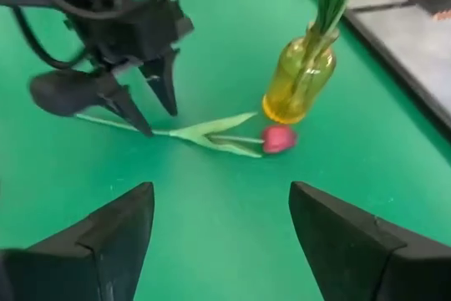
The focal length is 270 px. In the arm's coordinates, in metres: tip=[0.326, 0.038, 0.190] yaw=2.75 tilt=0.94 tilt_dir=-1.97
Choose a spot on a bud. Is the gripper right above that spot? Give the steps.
Bud: at (279, 137)
Where the gripper would land: (201, 274)
Gap right in the picture ~ 0.096 m
Gap up in the picture ~ 0.151 m
Picture right, in the arm's axes = (cos(yaw), sin(yaw)) = (cos(2.75), sin(2.75)) = (-0.924, 0.382)
Picture up, in the arm's axes = (-sin(yaw), cos(yaw)) = (-0.382, -0.924)
Move = gap right * picture right + gap up * picture up = 0.096 * (-0.924, 0.382) + 0.151 * (-0.382, -0.924) = (-0.146, -0.103) m
New position = tip + move = (0.326, 0.038) + (-0.146, -0.103) = (0.180, -0.065) m
Distance to move = sqrt((-0.146)**2 + (-0.103)**2) = 0.179 m
Lined up (within 0.02 m)? 0.179 >= 0.02, so no
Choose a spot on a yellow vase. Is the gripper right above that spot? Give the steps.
Yellow vase: at (302, 79)
Where the gripper would land: (201, 274)
Gap right in the picture ~ 0.115 m
Gap up in the picture ~ 0.195 m
Picture right, in the arm's axes = (cos(yaw), sin(yaw)) = (cos(2.75), sin(2.75)) = (-0.924, 0.382)
Picture up, in the arm's axes = (-sin(yaw), cos(yaw)) = (-0.382, -0.924)
Move = gap right * picture right + gap up * picture up = 0.115 * (-0.924, 0.382) + 0.195 * (-0.382, -0.924) = (-0.181, -0.136) m
New position = tip + move = (0.326, 0.038) + (-0.181, -0.136) = (0.145, -0.098) m
Distance to move = sqrt((-0.181)**2 + (-0.136)**2) = 0.226 m
Lined up (within 0.02 m)? 0.226 >= 0.02, so no
